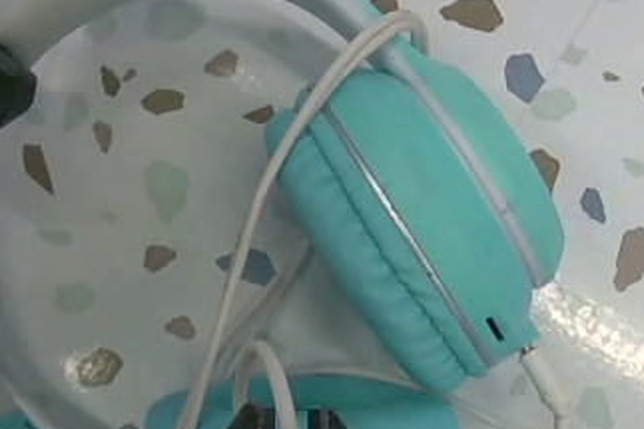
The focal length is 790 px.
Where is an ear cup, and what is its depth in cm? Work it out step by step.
Position in the image: (359, 244)
Endpoints: (293, 148), (458, 386)
Size in pixels = √((458 − 293)² + (386 − 148)²) = 290 px
Real size ≈ 7.2 cm
Distance from the camera = focal length × real size / size in pixels = 790 × 7.2 / 290 = 19.6 cm
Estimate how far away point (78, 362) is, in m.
0.264
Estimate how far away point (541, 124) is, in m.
0.252
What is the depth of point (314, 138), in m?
0.194
